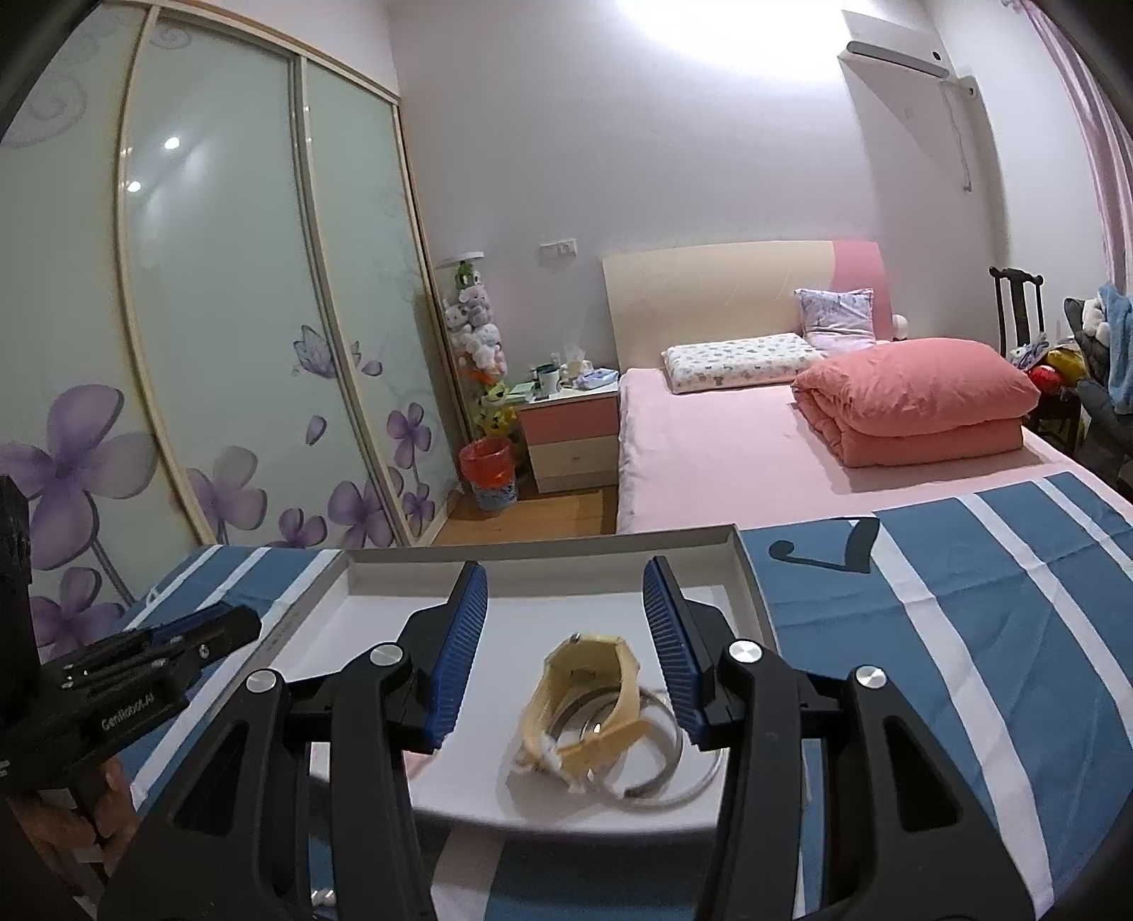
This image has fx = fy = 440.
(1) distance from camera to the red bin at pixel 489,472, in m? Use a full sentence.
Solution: The distance between the lens and the red bin at pixel 489,472 is 1.923 m.
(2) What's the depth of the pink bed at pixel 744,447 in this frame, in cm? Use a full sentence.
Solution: The pink bed at pixel 744,447 sits 114.4 cm from the camera.
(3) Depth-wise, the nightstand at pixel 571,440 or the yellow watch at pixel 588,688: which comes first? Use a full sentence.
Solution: The nightstand at pixel 571,440 and the yellow watch at pixel 588,688 differ in depth, and the closer of them is the yellow watch.
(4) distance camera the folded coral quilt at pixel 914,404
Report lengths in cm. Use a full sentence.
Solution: Relative to the camera, the folded coral quilt at pixel 914,404 sits at a depth of 78.8 cm.
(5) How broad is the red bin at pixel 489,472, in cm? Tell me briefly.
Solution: The red bin at pixel 489,472 measures 23.4 cm across.
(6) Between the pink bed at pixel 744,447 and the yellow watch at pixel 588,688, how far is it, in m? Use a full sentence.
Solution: The vector from the yellow watch at pixel 588,688 to the pink bed at pixel 744,447 has a length of 1.061 m.
